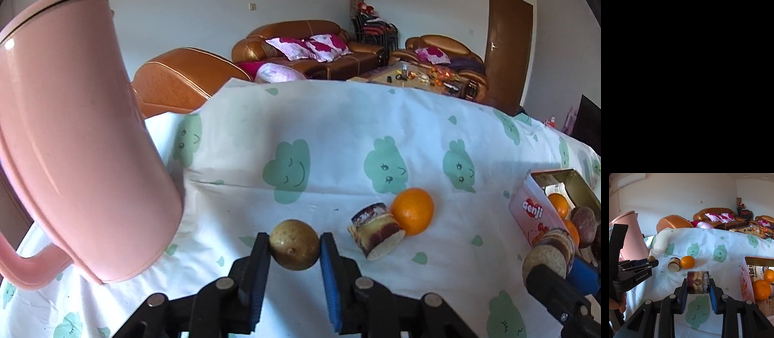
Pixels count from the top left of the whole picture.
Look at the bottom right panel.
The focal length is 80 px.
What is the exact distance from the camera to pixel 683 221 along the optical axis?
1.146 metres

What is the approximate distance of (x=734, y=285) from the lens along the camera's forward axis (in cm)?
15.6

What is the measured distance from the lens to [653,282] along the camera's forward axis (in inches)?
7.61

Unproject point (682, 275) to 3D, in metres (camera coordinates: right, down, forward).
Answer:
(-0.025, 0.051, 0.211)

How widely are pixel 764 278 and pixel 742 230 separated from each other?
1619mm

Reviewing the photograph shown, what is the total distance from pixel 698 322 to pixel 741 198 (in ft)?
16.163

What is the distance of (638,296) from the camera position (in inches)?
6.10

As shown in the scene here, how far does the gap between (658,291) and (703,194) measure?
121.49 inches

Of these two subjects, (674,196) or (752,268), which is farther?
(674,196)

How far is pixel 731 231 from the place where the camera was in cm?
25.9

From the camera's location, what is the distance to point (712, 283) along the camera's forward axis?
0.312 ft

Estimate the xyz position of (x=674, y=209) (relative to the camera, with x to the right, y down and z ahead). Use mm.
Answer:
(-523, -1321, 2057)

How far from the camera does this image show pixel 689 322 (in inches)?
4.19

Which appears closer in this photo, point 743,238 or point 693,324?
point 693,324

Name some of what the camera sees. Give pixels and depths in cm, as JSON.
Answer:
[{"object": "pink tin box", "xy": [743, 274], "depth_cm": 14.4}]

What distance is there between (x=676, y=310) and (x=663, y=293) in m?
0.125

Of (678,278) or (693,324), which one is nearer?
(693,324)

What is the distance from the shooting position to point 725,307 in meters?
0.059
